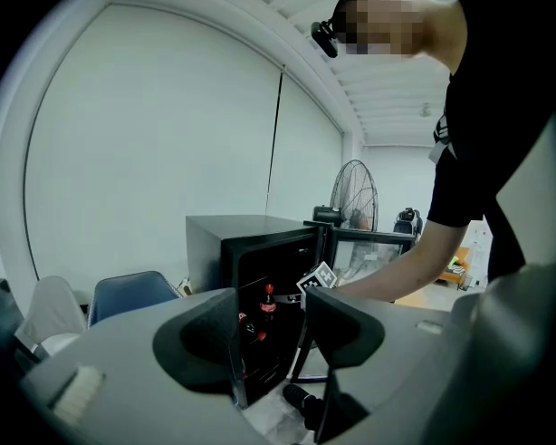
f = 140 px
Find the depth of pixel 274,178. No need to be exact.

Approximately 122 cm.

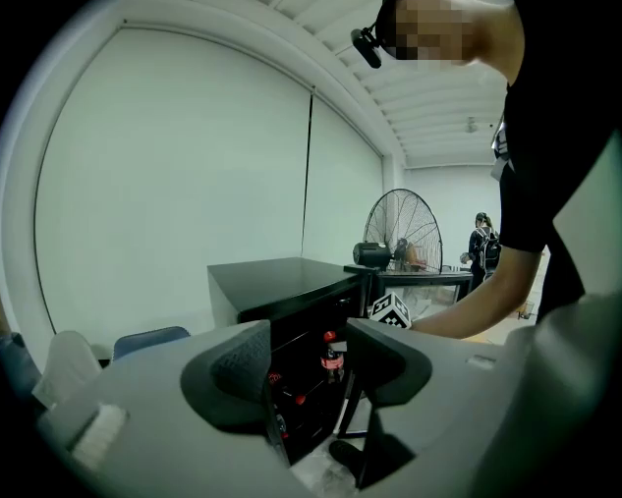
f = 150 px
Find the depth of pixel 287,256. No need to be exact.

Approximately 110 cm.

